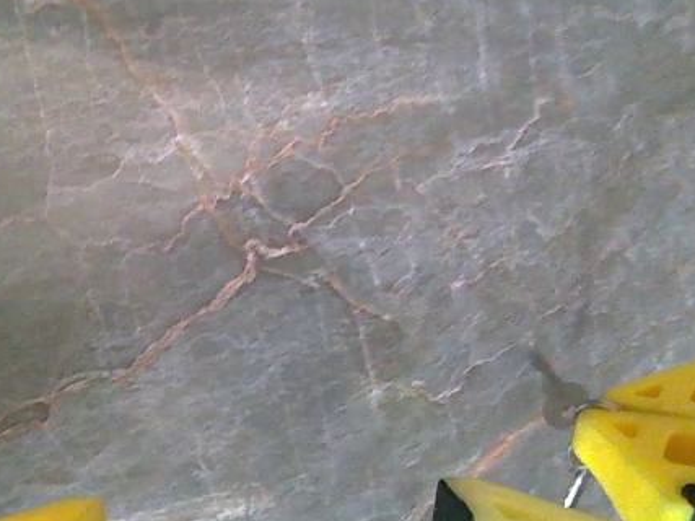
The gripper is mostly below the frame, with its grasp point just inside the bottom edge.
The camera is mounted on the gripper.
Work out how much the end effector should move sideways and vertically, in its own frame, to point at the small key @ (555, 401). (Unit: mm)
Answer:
94 to the right / 56 down
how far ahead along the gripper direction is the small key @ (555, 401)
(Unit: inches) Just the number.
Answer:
4.0
